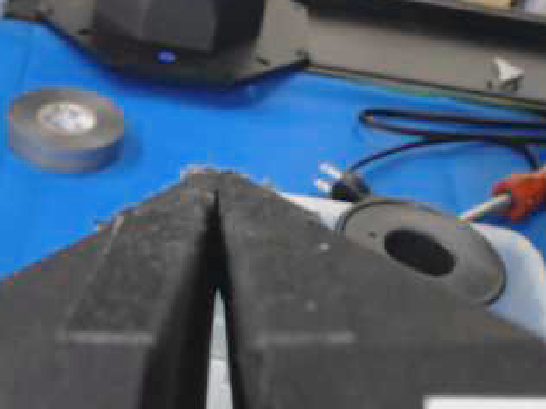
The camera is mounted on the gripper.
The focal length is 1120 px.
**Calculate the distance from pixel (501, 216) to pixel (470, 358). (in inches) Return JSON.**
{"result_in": 24.2}

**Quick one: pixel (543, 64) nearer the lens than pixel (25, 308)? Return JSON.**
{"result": false}

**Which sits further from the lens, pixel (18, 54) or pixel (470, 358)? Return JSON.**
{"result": "pixel (18, 54)"}

